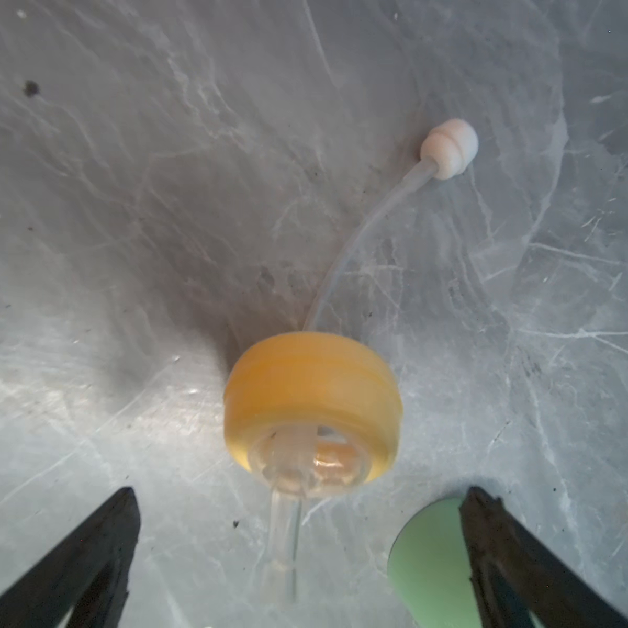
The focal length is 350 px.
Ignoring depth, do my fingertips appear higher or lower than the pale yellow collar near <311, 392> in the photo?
Lower

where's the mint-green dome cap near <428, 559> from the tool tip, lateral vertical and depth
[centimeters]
Right by 6.2 cm, then down by 9.0 cm, then forward by 3.9 cm

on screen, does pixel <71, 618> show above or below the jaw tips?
Below

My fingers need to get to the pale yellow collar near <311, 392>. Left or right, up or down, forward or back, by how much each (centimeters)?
Right by 0.3 cm, then up by 2.3 cm, then forward by 1.8 cm

